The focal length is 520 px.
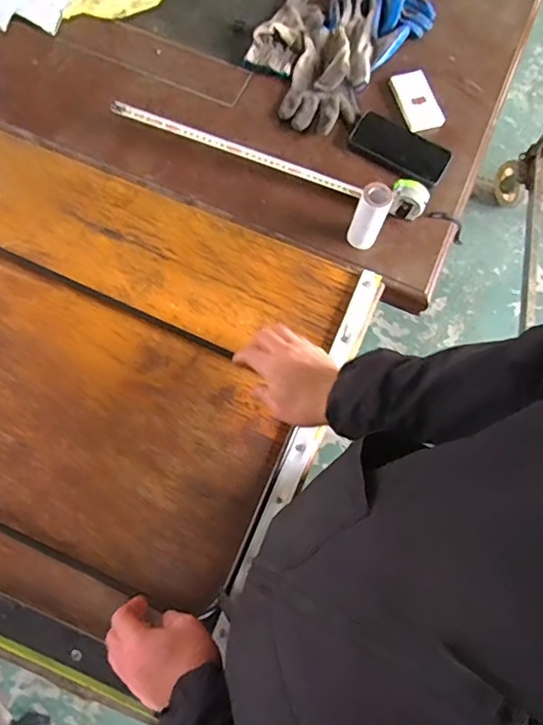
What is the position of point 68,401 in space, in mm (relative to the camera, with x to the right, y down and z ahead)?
(-277, 56, 704)

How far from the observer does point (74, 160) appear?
833 mm

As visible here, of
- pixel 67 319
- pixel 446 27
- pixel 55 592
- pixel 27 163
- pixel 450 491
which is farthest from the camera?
pixel 446 27

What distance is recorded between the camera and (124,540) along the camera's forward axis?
2.120 feet

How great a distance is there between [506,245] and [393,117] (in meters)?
0.98

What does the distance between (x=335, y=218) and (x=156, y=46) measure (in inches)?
17.33

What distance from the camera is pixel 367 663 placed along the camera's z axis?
0.25 m

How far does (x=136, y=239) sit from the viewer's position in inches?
31.20

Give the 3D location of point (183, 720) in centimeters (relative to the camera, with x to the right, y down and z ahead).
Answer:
(-7.8, 31.8, 43.8)

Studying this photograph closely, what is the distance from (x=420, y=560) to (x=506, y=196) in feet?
5.60

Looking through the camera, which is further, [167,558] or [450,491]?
[167,558]

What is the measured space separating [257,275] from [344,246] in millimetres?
141

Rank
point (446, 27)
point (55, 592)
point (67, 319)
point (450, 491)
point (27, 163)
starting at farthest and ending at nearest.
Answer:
point (446, 27)
point (27, 163)
point (67, 319)
point (55, 592)
point (450, 491)

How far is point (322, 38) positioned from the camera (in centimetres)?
91.6

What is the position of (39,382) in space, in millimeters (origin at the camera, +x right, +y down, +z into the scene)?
(-320, 30, 711)

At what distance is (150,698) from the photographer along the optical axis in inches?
19.82

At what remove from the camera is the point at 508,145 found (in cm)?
182.6

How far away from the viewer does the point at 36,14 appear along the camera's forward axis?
35.99 inches

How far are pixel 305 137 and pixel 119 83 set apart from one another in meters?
0.32

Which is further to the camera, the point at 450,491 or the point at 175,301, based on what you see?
the point at 175,301

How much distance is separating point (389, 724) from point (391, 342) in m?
1.40

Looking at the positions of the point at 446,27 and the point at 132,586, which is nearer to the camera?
the point at 132,586

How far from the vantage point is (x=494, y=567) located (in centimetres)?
23.2
